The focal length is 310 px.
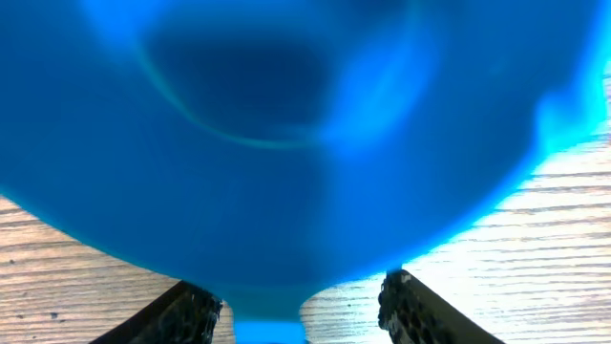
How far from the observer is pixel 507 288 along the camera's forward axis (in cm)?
11.5

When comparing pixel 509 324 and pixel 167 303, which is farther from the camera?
pixel 509 324

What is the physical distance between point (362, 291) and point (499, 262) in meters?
0.05

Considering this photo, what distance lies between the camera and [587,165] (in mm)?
96

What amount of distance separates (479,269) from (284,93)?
0.09 m

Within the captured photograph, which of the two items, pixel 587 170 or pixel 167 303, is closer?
pixel 167 303

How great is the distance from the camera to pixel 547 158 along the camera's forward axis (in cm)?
9.6

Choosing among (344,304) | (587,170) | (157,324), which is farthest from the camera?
(344,304)

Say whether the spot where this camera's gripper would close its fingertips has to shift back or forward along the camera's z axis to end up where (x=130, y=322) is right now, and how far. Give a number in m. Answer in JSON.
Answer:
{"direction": "back", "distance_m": 0.034}

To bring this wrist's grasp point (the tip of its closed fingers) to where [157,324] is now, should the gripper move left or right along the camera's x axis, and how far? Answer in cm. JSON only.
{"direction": "left", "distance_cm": 2.9}

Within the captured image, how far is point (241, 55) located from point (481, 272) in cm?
11.4

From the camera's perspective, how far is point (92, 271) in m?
0.12

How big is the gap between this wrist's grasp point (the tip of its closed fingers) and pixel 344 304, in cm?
3.6

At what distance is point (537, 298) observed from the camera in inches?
4.59

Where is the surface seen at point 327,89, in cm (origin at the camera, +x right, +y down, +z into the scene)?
(0.7, -2.7, 10.1)

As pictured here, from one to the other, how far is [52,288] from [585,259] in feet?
0.67

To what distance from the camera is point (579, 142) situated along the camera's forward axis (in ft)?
0.31

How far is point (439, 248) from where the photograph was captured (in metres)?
0.11

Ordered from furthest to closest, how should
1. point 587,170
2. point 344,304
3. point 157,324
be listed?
point 344,304 > point 587,170 > point 157,324

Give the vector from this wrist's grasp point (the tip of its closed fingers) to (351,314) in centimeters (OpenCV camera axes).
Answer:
(1.9, 2.3, 2.8)

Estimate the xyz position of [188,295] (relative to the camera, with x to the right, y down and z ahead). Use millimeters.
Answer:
(-28, 30, 74)

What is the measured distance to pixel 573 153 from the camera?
0.310ft

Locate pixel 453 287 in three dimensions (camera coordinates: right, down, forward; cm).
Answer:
(5.6, 4.3, 11.6)

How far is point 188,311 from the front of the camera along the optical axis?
0.07m
